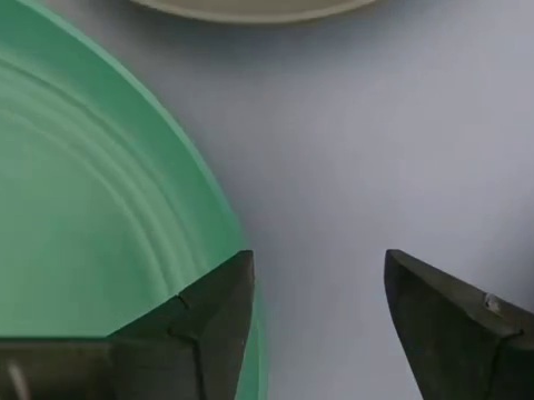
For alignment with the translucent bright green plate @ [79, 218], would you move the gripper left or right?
My answer: left.
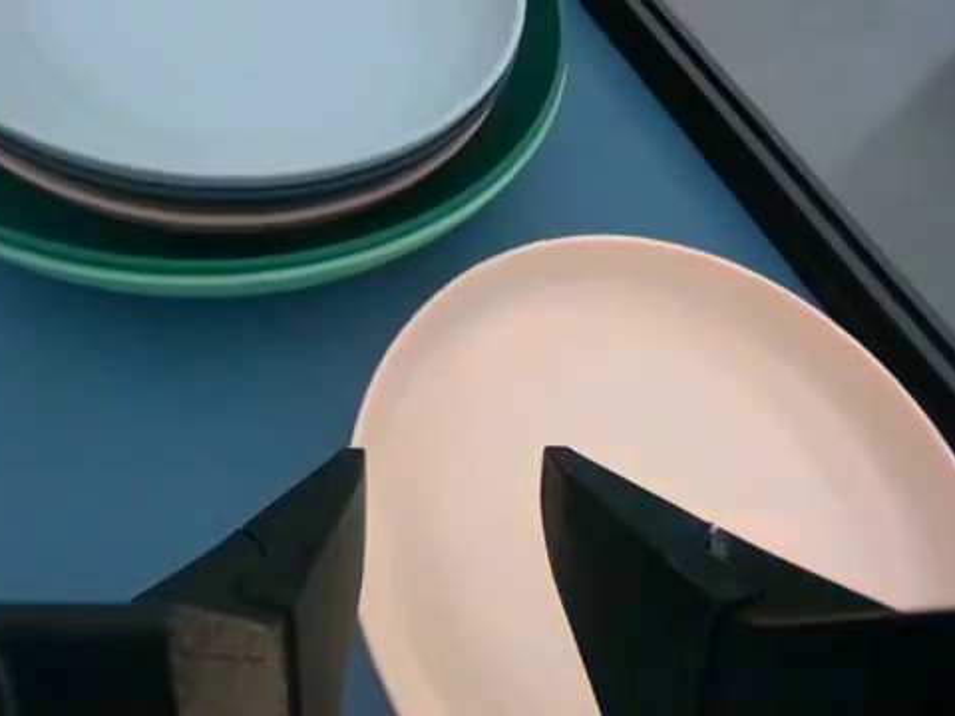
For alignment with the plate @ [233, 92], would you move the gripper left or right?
My answer: left.
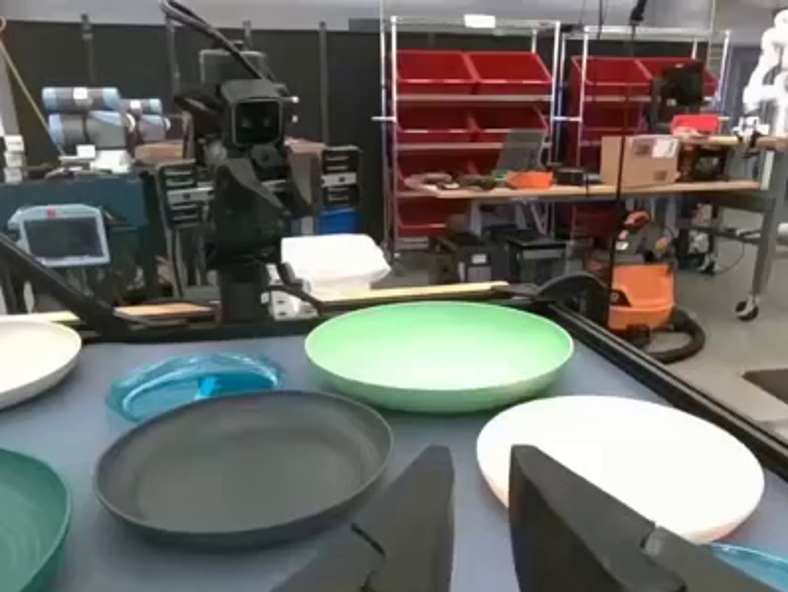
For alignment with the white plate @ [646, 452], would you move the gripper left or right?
My answer: right.
